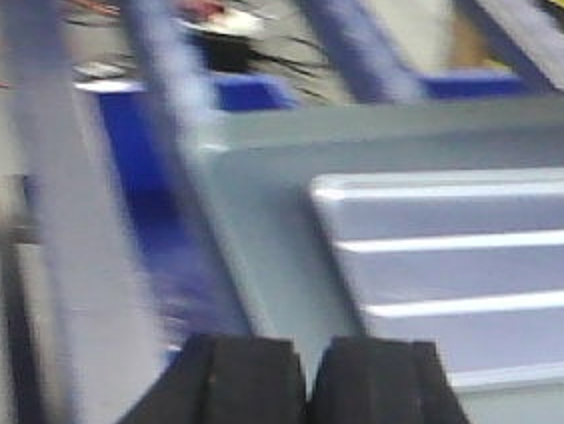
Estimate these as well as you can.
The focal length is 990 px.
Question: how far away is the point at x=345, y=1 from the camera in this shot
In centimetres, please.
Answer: Close to 77.2 centimetres.

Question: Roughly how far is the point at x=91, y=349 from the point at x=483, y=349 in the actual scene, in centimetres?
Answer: About 17.0 centimetres.

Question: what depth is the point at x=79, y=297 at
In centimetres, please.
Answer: It's 41.3 centimetres away.

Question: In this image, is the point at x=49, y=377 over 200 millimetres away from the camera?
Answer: Yes

